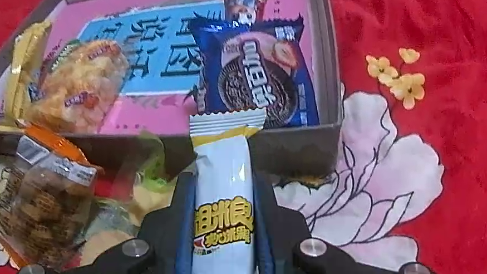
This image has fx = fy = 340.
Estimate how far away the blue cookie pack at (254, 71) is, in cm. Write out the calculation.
True size ~ 5.4 cm
Edge pixels: (201, 74), (307, 69)
Size in the image = sqrt((307 - 201)**2 + (74 - 69)**2) = 106 px
Distance = focal length * true size / size in the image = 340 * 5.4 / 106 = 17.3 cm
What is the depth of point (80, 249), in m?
0.160
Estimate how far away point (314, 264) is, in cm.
7.1
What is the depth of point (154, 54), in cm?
27.2
